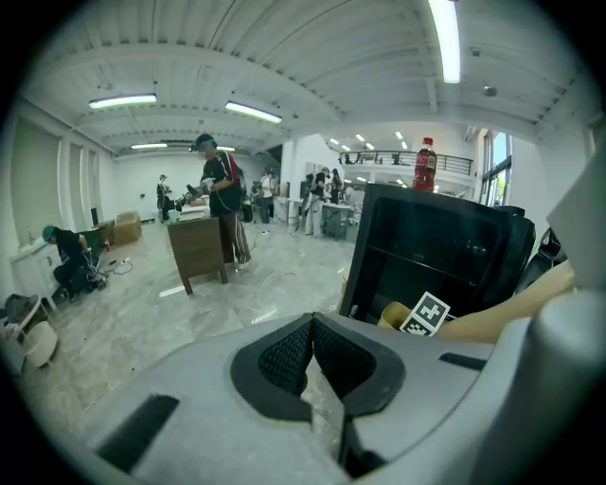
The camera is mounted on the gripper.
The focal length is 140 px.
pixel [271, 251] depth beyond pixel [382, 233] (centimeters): 196
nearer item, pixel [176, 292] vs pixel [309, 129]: pixel [176, 292]
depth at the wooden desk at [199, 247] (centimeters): 117
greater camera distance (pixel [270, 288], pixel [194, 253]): pixel [270, 288]
